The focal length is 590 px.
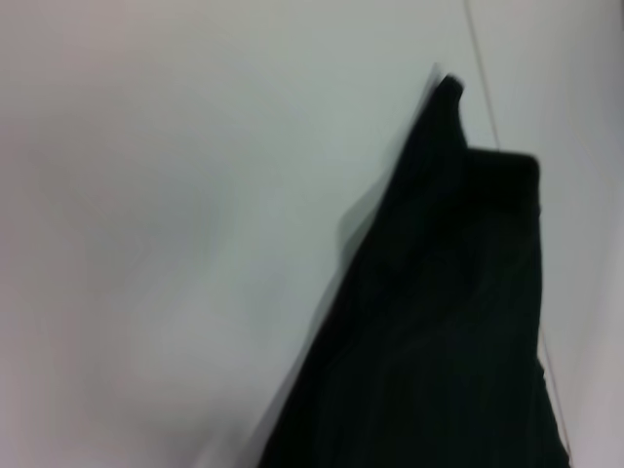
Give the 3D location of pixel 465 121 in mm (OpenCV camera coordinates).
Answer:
(90, -66, 336)

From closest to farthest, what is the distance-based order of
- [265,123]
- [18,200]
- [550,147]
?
1. [18,200]
2. [265,123]
3. [550,147]

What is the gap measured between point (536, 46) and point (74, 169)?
412 millimetres

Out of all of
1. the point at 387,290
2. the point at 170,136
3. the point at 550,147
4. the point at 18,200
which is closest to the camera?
the point at 18,200

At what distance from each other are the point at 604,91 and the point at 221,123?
2.117 ft

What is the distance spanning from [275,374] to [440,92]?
0.559ft

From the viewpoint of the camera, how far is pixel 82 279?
0.454 ft

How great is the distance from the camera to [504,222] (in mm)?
258

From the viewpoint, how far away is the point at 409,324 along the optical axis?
0.228m

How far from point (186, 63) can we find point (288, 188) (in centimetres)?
5.6

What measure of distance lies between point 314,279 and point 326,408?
45mm

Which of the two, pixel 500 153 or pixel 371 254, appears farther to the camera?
pixel 500 153

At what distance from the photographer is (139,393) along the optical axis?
152mm

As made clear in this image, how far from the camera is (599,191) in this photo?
0.673 meters

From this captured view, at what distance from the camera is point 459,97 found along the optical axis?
0.303 m

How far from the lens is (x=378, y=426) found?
0.743ft

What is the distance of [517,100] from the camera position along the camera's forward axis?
41.5 centimetres

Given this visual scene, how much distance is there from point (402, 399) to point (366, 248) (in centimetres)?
6.4

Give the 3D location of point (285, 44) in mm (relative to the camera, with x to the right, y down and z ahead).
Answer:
(-7, -65, 200)

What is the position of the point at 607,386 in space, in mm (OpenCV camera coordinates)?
(376, 185, 746)

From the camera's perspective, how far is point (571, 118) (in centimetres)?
55.5

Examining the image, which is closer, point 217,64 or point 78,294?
point 78,294

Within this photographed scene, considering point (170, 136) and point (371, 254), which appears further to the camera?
point (371, 254)
